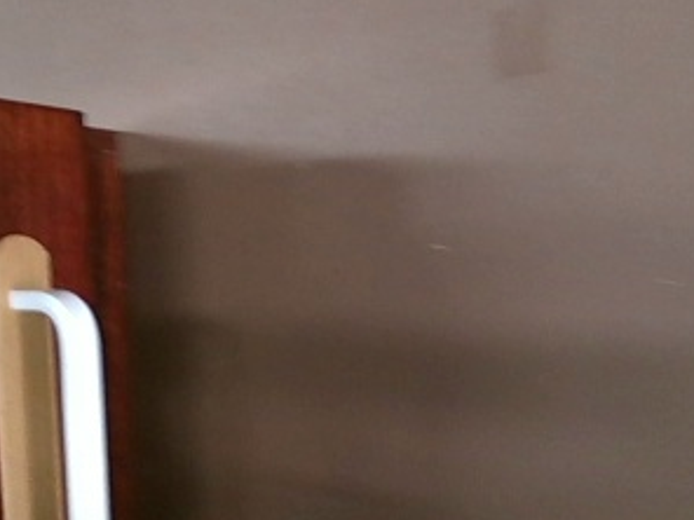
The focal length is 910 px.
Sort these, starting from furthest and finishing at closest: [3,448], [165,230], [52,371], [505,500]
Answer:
[165,230] → [505,500] → [52,371] → [3,448]

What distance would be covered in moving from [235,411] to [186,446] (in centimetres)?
4.1

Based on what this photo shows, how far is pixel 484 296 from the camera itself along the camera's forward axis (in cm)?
40.3

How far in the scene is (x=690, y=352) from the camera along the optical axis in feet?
1.195

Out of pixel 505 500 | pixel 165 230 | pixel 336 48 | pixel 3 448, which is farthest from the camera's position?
pixel 165 230

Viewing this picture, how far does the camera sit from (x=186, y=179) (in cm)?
47.8

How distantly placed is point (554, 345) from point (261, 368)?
149 mm

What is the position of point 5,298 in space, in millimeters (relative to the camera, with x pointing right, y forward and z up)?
(-126, 323, -14)

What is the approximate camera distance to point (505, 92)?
395mm

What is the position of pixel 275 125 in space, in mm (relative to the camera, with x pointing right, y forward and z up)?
(-36, 451, 65)

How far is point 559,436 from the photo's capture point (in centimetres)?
39.0

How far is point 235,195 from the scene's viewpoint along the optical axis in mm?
464

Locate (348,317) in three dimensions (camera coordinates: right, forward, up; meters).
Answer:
(0.000, 0.436, -0.028)

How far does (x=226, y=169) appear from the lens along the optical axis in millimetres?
466

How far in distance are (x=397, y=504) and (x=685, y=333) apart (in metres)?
0.151

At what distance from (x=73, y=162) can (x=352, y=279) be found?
14.1 centimetres

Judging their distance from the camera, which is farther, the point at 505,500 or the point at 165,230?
the point at 165,230

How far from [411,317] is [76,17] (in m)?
0.261

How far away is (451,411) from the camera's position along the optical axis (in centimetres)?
41.2

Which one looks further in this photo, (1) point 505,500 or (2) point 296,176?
(2) point 296,176

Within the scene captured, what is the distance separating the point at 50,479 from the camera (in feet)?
1.102

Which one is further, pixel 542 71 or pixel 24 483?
pixel 542 71

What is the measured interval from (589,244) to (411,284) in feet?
0.263
